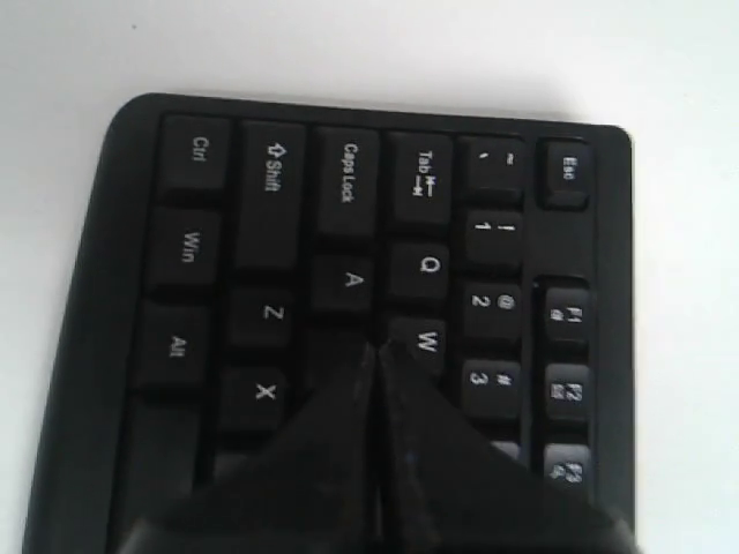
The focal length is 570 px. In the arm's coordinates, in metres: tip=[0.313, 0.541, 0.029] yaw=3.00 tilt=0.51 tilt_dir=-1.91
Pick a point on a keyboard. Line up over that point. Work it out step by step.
Keyboard: at (262, 239)
Spot straight below the gripper: (365, 403)
Offset right in the picture ≈ -0.026 m
Offset up in the picture ≈ 0.039 m
Picture right, in the arm's axes = (cos(yaw), sin(yaw)) = (cos(3.00), sin(3.00)) = (-0.990, 0.141)
Picture up, in the arm's axes = (-sin(yaw), cos(yaw)) = (-0.141, -0.990)
Move = offset right × picture right + offset up × picture up = -0.026 × (-0.990, 0.141) + 0.039 × (-0.141, -0.990) = (0.020, -0.042) m
Target = tip + move = (0.313, 0.541) + (0.020, -0.042) = (0.333, 0.499) m
Length of the move = √(0.020² + (-0.042)²) = 0.047 m
Lined up already (within 0.02 m)? 0.047 ≥ 0.02, so no
